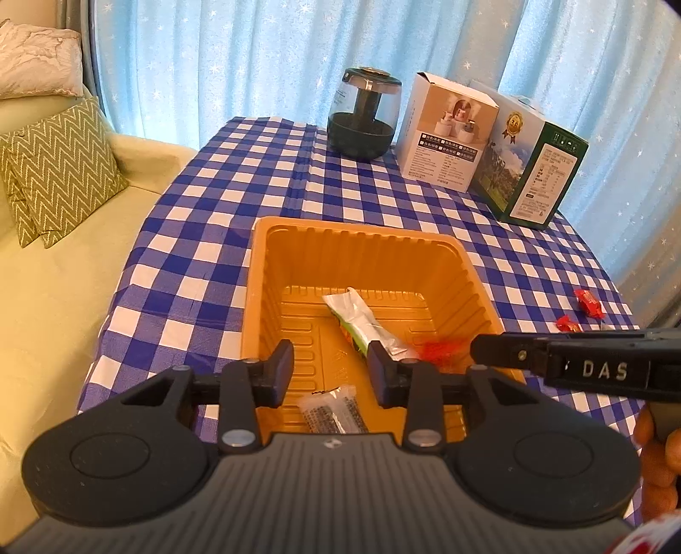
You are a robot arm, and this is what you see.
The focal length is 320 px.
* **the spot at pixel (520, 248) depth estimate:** 46 centimetres
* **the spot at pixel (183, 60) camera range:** 77 centimetres
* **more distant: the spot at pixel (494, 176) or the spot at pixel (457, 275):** The spot at pixel (494, 176)
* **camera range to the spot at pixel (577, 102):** 54 centimetres
